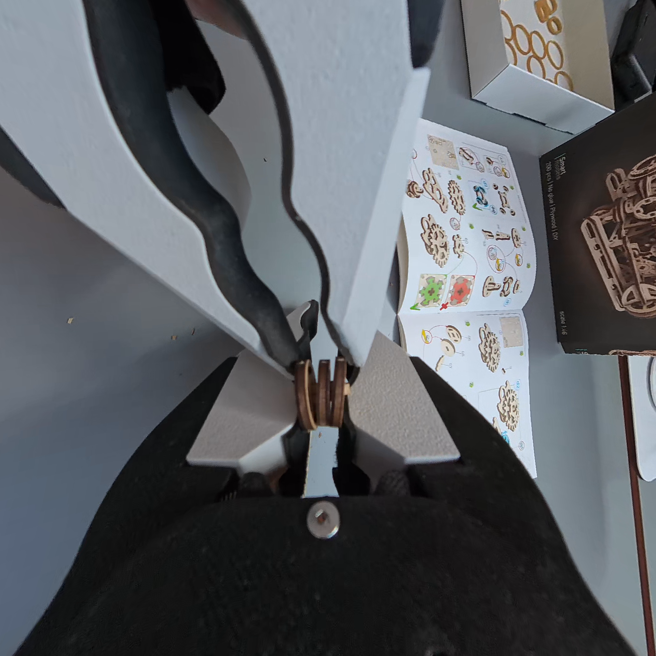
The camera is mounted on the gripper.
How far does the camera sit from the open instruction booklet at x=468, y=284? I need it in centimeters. 21.1 cm
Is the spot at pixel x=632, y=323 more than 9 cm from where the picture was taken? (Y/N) Y
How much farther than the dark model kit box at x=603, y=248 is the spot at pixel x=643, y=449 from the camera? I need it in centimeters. 9.3 cm
